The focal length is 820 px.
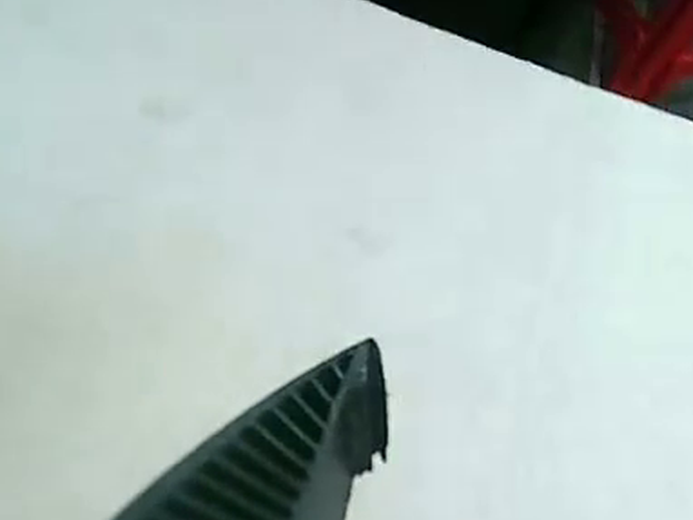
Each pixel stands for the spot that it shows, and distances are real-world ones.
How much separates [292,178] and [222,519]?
0.32 metres

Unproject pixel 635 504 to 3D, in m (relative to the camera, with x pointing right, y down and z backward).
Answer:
(0.127, 0.108, -0.354)

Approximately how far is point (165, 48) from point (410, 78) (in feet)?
0.42

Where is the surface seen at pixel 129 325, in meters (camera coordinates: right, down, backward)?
(-0.088, 0.027, -0.351)

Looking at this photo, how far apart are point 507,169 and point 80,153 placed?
21.0cm

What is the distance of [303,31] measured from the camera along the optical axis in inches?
17.81

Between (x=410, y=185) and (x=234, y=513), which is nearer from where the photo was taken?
(x=234, y=513)

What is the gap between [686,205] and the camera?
17.46 inches

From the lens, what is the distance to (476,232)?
407 mm

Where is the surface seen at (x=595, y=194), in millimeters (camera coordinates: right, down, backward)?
(136, -36, -434)

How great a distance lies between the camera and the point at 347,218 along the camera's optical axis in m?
0.40

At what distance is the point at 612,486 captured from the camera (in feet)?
1.17

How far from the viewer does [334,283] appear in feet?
1.24

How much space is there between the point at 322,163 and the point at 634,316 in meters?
0.17

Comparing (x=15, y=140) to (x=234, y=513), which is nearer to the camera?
(x=234, y=513)

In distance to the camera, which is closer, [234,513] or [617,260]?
[234,513]

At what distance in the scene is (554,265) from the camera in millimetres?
406

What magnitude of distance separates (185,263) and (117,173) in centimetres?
5.6

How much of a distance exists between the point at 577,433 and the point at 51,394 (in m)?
0.22

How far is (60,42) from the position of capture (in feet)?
1.37

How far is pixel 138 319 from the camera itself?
1.159 ft
